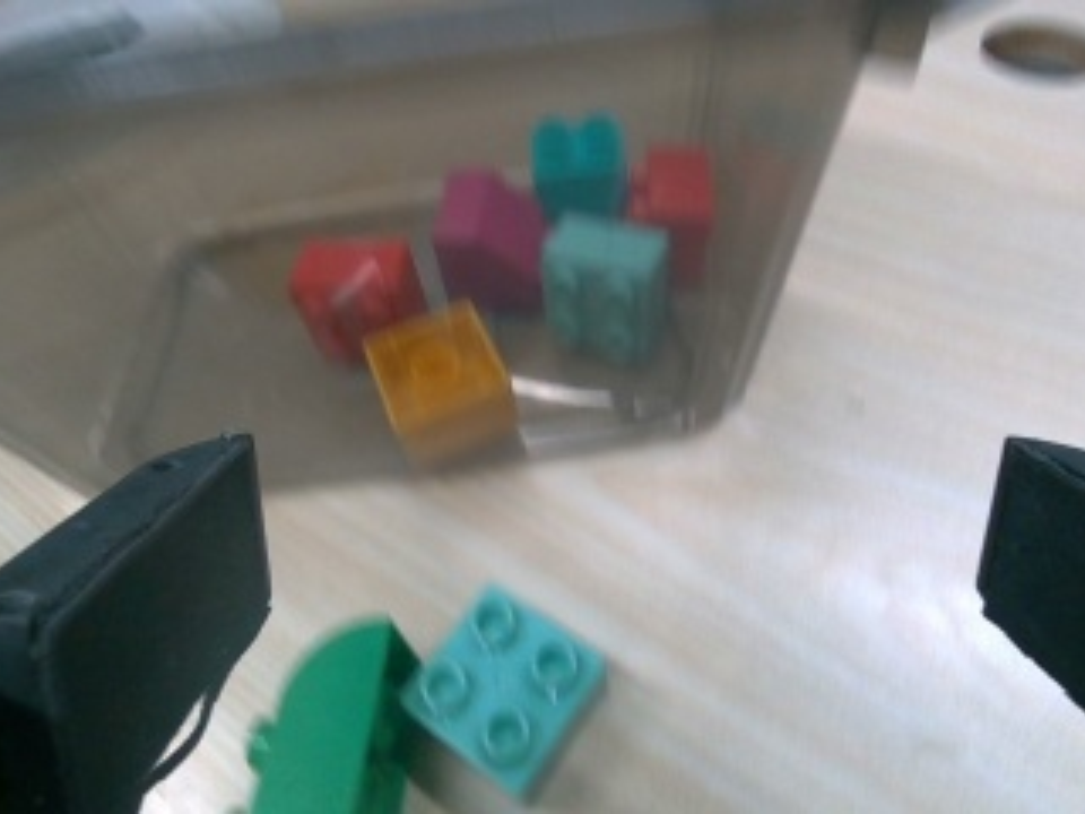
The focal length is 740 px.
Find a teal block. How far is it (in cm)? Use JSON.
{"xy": [500, 696], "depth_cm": 14.9}
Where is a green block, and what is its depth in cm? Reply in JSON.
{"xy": [323, 754], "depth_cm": 13.4}
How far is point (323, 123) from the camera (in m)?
0.102
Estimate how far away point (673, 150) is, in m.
0.120
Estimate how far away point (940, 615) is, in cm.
17.0
